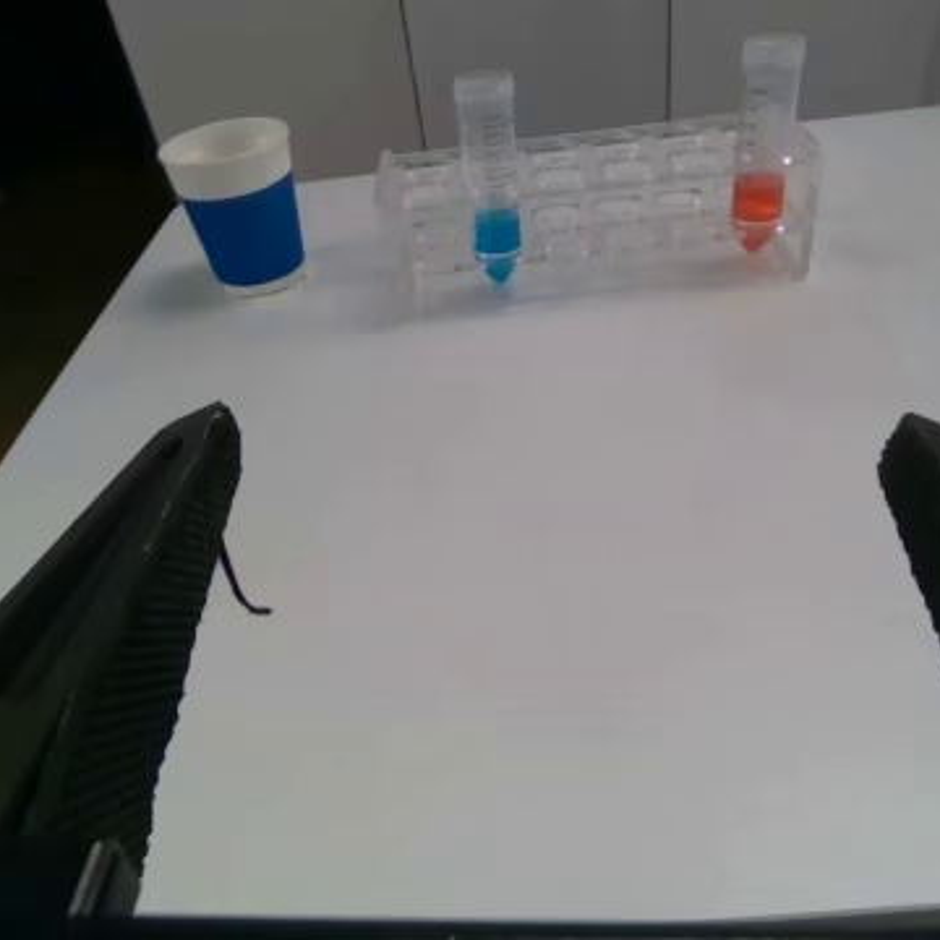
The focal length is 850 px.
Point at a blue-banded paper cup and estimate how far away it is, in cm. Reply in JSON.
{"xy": [244, 238], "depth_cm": 50.9}
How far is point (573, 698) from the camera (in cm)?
28.8
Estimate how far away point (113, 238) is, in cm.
262.0
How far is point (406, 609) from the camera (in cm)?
32.6
